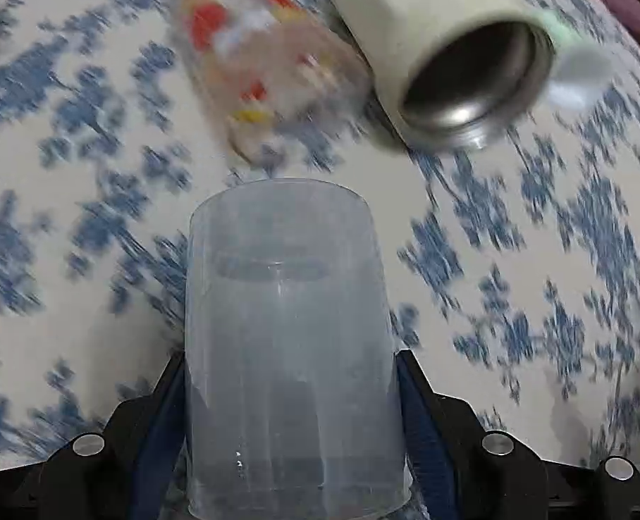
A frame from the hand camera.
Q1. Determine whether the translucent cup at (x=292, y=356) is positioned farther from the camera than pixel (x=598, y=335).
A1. No

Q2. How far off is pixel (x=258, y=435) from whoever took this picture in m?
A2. Approximately 0.084 m

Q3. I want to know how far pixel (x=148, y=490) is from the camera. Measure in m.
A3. Approximately 0.071 m

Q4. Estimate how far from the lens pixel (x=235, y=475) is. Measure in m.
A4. Approximately 0.082 m

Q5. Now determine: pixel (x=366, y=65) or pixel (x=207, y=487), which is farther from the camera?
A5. Pixel (x=366, y=65)

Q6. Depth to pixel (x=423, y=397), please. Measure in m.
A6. Approximately 0.093 m

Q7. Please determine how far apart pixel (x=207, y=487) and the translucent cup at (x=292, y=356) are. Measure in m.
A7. Approximately 0.036 m

